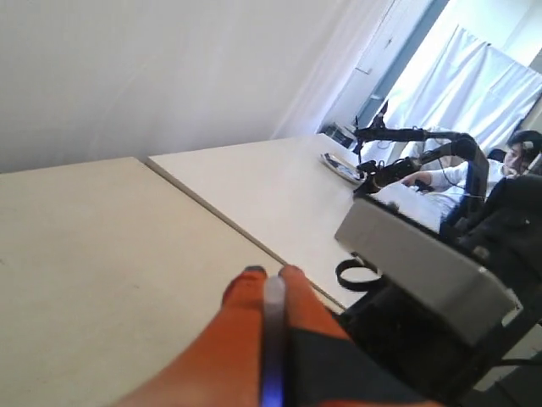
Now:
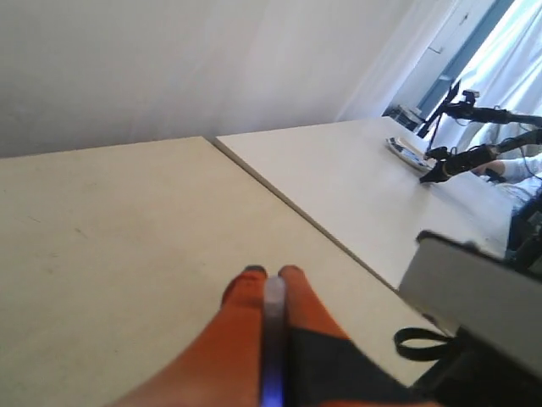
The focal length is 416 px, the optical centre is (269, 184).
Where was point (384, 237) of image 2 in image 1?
[319, 248]
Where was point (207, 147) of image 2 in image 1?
[139, 168]
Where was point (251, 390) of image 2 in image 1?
on the gripper
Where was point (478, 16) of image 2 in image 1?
[401, 40]
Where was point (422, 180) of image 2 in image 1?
[355, 192]
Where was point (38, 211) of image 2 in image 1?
out of view
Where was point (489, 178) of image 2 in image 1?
[418, 188]
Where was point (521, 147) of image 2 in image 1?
[439, 159]
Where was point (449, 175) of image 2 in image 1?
[379, 187]
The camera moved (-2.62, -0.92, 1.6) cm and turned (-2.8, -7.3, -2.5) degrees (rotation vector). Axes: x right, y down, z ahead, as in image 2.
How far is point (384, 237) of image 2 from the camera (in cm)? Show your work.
Match in image 1: (319, 248)
Lens distortion: small
Corrected for the turn = (319, 248) rotated by (2.8, 7.3, 2.5) degrees = (371, 232)
Disparity in x = 371 - 384 = -13 px
Pixels from centre = 371 - 269 = 102 px
Depth = (focal length * move right - pixels from centre * move ahead) / disparity = (416 * (-2.62) - 102 * 1.6) / (-13) = (-1089.92 - 163.2) / (-13) = -1253.12 / (-13) = 96.4 cm
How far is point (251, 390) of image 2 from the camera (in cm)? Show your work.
Match in image 1: it moves with the camera, so can't triangulate
Estimated depth: about 6.3 cm
